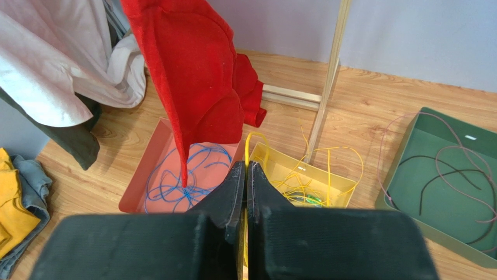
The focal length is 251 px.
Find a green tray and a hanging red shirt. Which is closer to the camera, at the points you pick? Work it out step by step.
Green tray: at (409, 169), depth ~ 46.2 cm
Hanging red shirt: at (192, 75), depth ~ 25.4 cm
Comparison: 25.4 < 46.2
Answer: hanging red shirt
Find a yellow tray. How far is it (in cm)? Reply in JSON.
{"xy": [344, 201], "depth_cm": 43.9}
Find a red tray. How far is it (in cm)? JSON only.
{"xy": [137, 187], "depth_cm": 49.8}
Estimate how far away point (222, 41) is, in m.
0.281
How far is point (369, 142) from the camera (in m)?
0.497
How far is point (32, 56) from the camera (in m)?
0.344
